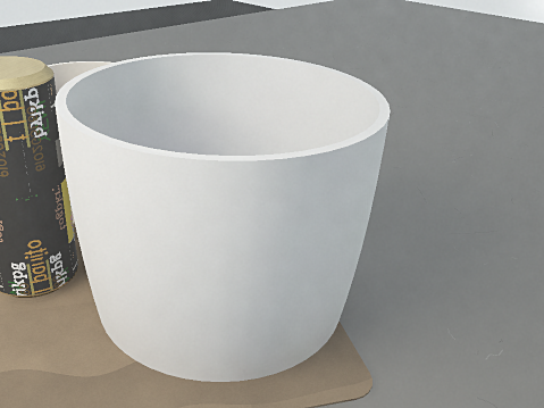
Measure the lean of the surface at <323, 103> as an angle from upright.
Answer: 1°.
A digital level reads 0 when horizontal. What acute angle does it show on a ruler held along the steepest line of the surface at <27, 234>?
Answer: 90°.
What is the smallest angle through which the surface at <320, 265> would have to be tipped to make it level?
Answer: 86°.
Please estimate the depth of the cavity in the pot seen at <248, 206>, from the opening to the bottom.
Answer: 4.9 in.
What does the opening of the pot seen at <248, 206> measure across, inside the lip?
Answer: 6.2 in.
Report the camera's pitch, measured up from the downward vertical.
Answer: 61°.
